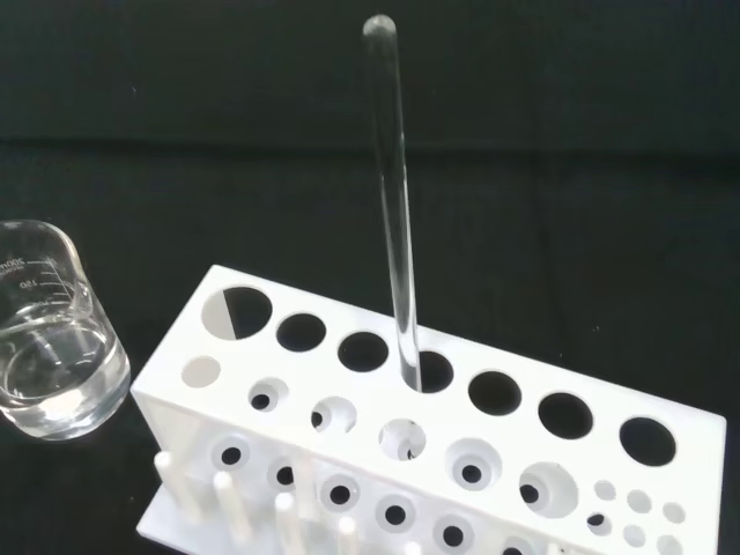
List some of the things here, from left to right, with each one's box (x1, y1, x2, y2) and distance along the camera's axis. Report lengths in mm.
- clear glass beaker: [0, 220, 130, 439]; 328 mm
- white test tube rack: [132, 266, 725, 555]; 276 mm
- glass stirring rod: [363, 15, 422, 391]; 164 mm

